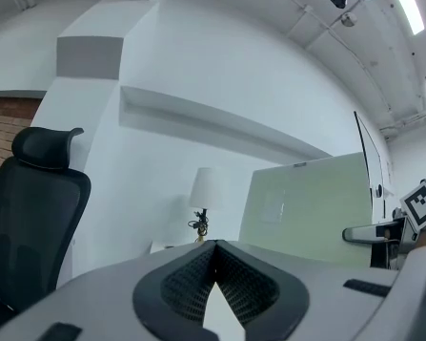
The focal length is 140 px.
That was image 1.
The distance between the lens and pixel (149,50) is 65.1 cm.
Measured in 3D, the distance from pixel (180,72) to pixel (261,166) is 76.8 cm.
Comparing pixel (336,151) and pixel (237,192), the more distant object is pixel (336,151).
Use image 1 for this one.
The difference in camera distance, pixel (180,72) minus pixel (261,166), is -26.2 cm.
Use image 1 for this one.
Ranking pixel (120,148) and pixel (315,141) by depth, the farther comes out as pixel (315,141).
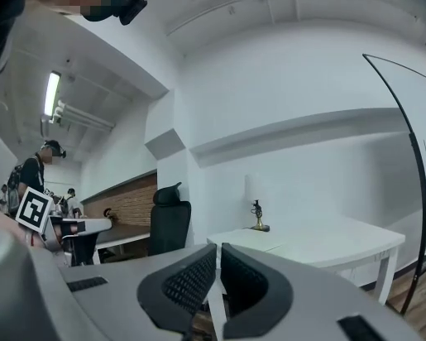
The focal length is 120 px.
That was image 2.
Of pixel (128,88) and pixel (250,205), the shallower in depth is pixel (250,205).
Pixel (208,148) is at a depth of 114.5 cm.
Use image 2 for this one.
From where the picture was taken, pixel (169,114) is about 109.0 cm away.
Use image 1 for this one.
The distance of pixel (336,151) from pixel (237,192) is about 102.7 cm.
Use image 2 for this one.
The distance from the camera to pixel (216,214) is 105.2 cm.
